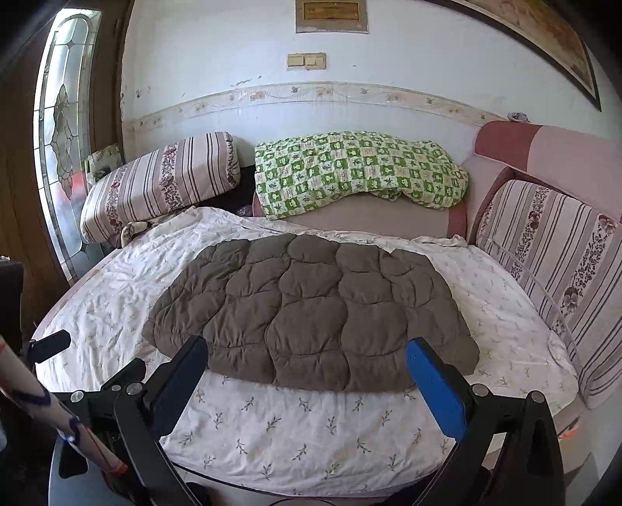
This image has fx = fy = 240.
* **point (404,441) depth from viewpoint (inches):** 9.3
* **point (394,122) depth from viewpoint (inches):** 33.6
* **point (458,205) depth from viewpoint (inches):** 29.3
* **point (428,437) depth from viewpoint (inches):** 9.1
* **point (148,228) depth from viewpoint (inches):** 30.8
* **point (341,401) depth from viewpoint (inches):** 11.9
